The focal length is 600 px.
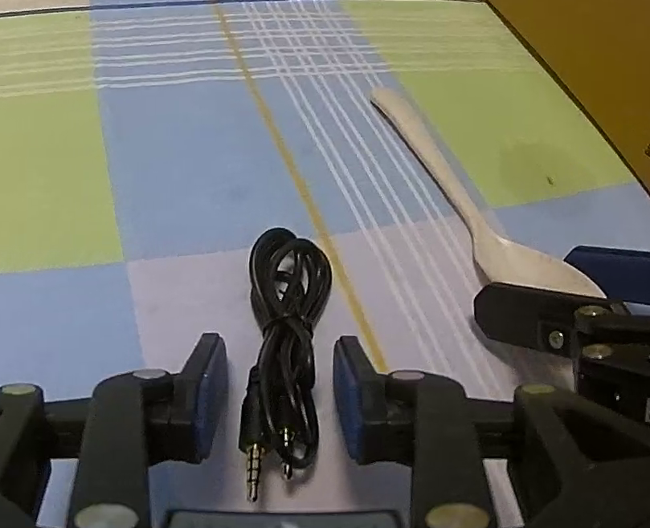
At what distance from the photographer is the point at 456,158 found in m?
0.260

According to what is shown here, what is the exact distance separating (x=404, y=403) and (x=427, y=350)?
88 millimetres

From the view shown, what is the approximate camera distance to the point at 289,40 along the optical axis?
0.293 meters

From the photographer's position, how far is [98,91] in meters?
0.239

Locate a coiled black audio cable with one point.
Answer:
(286, 325)

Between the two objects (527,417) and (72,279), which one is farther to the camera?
(72,279)

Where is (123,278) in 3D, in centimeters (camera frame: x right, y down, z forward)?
(-6.5, 0.5, 18.6)

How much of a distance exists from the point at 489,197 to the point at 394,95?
0.230 ft

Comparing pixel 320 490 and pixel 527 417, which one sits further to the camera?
pixel 320 490

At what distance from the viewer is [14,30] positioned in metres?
0.254

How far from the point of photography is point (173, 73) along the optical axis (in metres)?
0.256

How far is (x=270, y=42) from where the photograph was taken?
11.33 inches

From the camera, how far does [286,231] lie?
19.8 cm

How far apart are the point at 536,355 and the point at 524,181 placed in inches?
3.66

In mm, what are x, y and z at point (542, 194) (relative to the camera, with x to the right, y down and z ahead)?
(99, -30, 258)

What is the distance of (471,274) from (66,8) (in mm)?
240

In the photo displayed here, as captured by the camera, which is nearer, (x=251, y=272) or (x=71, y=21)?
(x=251, y=272)

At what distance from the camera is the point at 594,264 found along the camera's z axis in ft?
0.657
